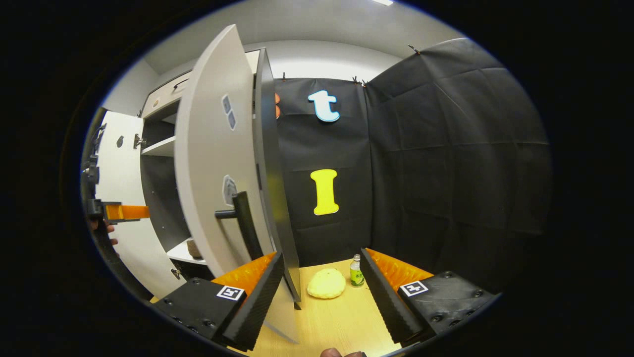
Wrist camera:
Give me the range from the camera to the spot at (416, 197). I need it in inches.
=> about 28.8 inches
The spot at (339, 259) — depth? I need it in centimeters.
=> about 106.9 centimeters
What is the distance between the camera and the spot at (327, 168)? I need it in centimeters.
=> about 100.6 centimeters
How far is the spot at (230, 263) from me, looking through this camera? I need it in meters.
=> about 0.136 meters
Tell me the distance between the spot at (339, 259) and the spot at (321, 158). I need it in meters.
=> about 0.841 meters
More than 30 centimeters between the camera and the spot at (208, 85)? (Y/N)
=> N
